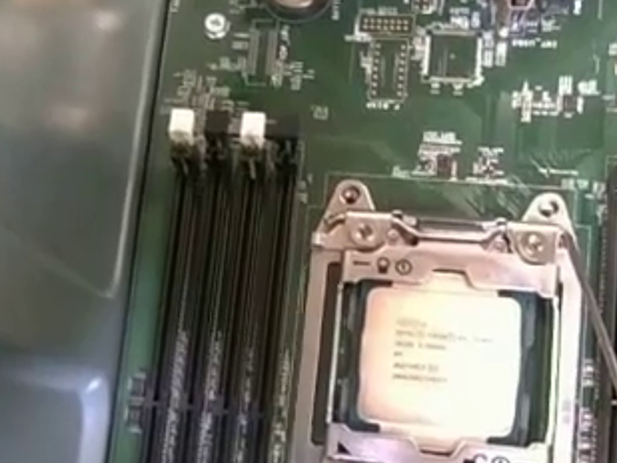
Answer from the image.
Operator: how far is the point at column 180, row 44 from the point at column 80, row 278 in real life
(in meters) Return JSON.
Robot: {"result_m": 0.090}
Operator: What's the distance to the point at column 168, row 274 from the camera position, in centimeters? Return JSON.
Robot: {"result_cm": 22.9}
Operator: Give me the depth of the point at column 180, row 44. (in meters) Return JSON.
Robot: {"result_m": 0.253}
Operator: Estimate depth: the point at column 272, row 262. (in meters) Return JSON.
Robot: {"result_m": 0.229}
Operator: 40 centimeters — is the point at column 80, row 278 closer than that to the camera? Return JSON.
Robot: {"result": true}
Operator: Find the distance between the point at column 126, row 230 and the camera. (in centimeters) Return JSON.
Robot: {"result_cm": 23.1}
